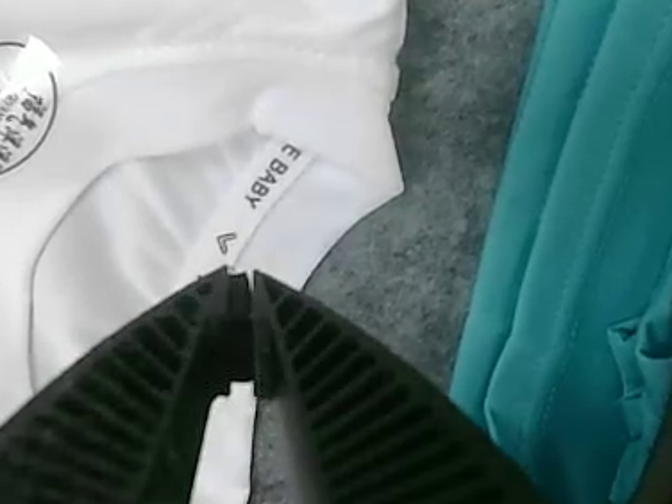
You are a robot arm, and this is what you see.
**Question:** If I'm looking through this camera, how far away is the spot at pixel (310, 333)? No need to be exact. Say it as you would aloud.
**Answer:** twelve centimetres

**Question:** If I'm looking through this camera, how far away is the spot at pixel (542, 152)? No need to be exact. Say it as you would aloud.
**Answer:** seventeen centimetres

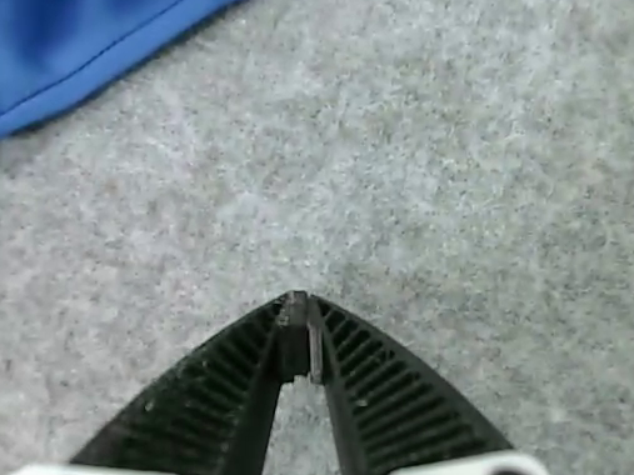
**Question:** If I'm looking through this camera, how far away is the spot at pixel (503, 369)? No need to be exact. Say it as you would aloud.
**Answer:** fourteen centimetres

**Question:** If I'm looking through this camera, how far away is the spot at pixel (568, 105)? No need to be exact. Say it as you would aloud.
**Answer:** fourteen centimetres

